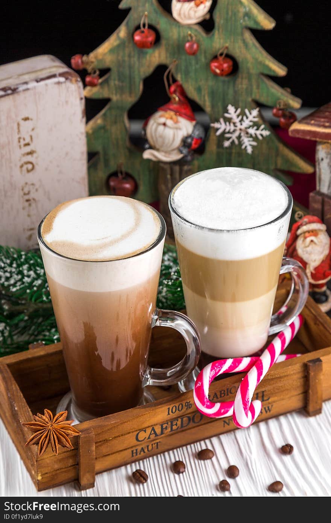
How much does the red berry ornament @ (144,35) measure along its longest side? I need it in meters. No need to be exact.
0.03 m.

How long is the glass mug with handle @ (110,301), measured along its longest visible side?
a: 0.37 m b: 0.13 m c: 0.22 m
b

How much distance separates the camera from the red berry ornament @ (144,35)?
a: 0.78 m b: 0.41 m
a

Ignore everything else; how wide is the star anise pod @ (51,431)?
a: 0.06 m b: 0.01 m c: 0.03 m d: 0.02 m
c

width of the gnome ornament with red hat @ (173,128)?
a: 0.01 m b: 0.03 m c: 0.05 m d: 0.10 m
c

please estimate depth for the gnome ornament with red hat @ (173,128)
a: 0.80 m b: 1.25 m c: 1.94 m d: 3.02 m
a

the red berry ornament @ (144,35), width
I need it in meters. No need to be exact.
0.02 m.

